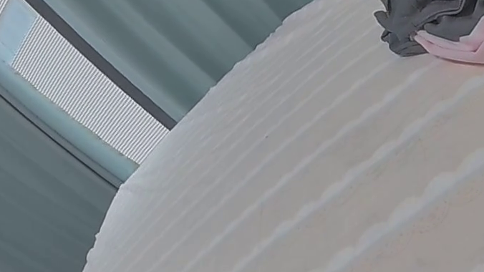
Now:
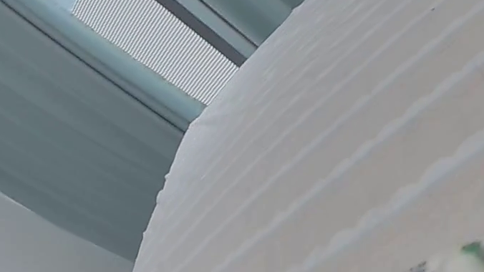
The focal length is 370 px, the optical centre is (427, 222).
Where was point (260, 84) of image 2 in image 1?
[170, 165]
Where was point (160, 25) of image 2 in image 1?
[98, 88]
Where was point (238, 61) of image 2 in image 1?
[167, 126]
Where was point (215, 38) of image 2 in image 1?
[148, 103]
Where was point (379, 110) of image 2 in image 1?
[215, 224]
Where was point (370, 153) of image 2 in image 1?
[202, 259]
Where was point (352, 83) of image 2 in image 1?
[212, 192]
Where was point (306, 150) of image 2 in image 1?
[176, 245]
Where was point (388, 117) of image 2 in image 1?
[217, 231]
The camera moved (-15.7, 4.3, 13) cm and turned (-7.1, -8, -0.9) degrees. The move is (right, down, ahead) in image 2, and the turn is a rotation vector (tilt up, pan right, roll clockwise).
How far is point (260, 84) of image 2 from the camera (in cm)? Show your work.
In image 1: (170, 165)
Lens distortion: too large to triangulate
Depth by eye ≈ 71.1 cm
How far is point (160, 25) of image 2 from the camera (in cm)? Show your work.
In image 1: (98, 88)
Lens distortion: too large to triangulate
Depth by eye ≈ 122.2 cm
